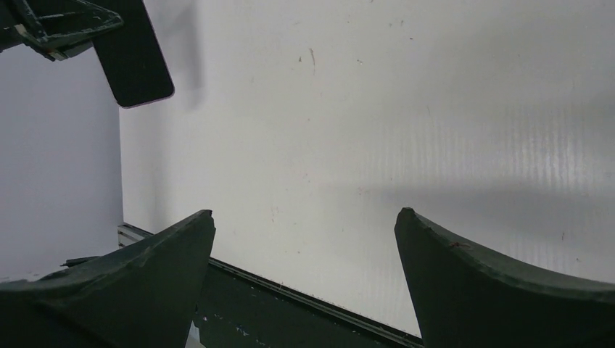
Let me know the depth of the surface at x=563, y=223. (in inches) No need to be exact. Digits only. 7
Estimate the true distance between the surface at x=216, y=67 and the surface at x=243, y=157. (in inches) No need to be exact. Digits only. 5
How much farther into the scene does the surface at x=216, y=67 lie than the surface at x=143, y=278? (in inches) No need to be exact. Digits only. 13
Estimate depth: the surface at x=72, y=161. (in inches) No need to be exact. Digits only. 28
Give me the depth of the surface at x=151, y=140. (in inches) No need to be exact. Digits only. 23
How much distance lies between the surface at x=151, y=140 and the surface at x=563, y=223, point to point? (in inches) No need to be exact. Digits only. 24
